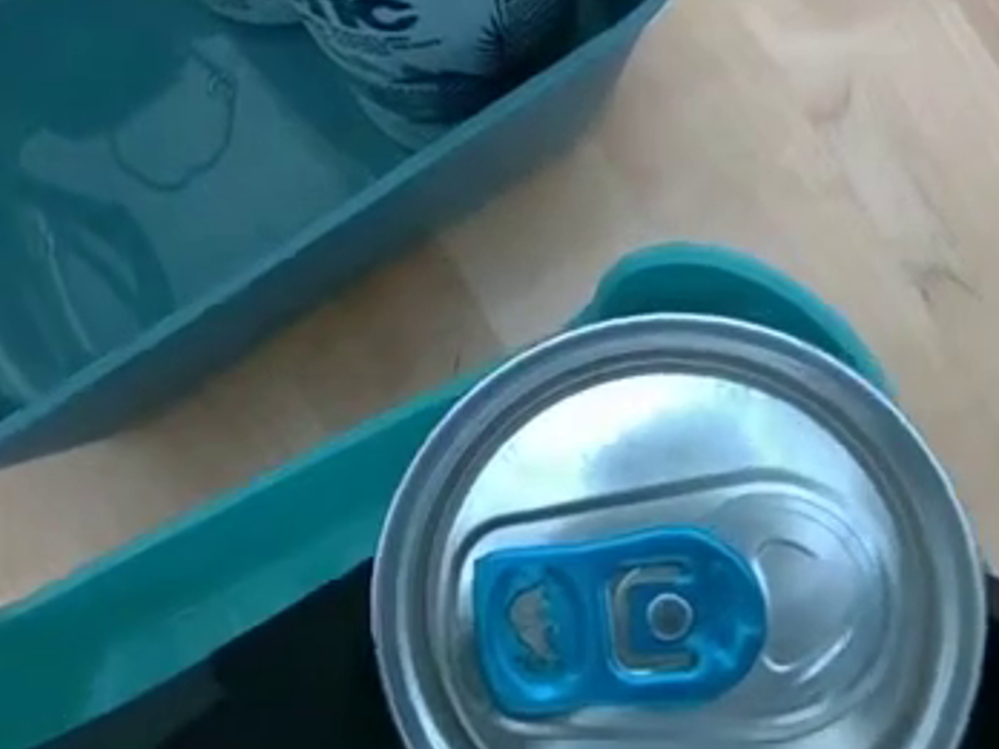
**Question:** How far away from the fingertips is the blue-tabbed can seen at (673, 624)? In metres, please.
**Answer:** ~0.030 metres

